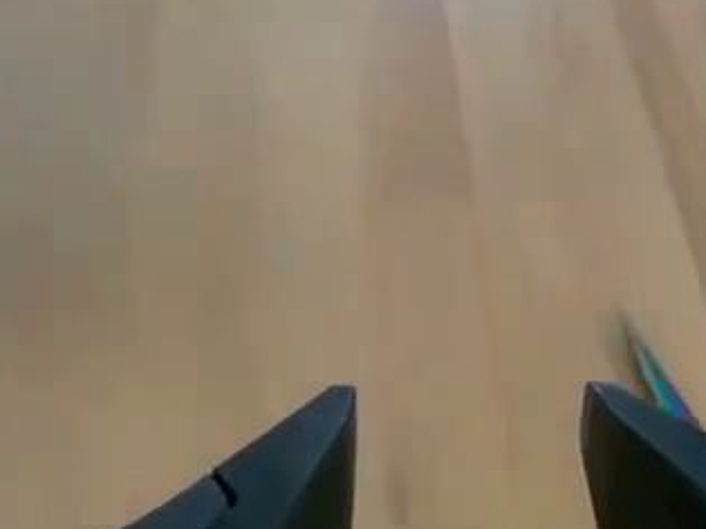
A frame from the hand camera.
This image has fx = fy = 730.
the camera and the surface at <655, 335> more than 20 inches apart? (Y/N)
N
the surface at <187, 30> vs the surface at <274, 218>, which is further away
the surface at <187, 30>
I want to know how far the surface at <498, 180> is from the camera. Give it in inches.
13.0 inches
